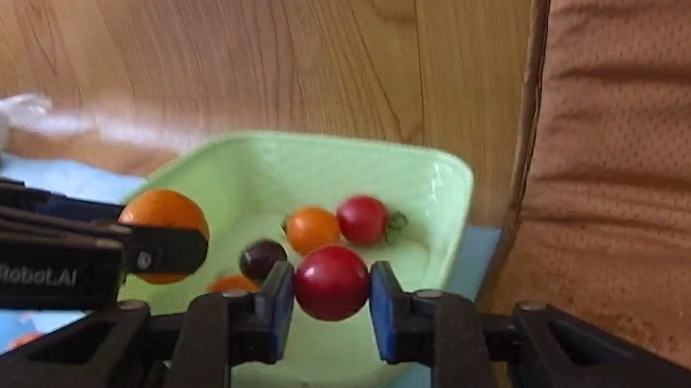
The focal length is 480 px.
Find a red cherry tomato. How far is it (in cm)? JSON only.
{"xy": [332, 279], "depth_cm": 13.2}
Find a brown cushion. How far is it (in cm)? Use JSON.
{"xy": [680, 209], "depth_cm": 22.3}
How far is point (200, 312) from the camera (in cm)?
8.7
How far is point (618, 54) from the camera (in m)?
0.216
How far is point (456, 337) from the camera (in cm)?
7.8
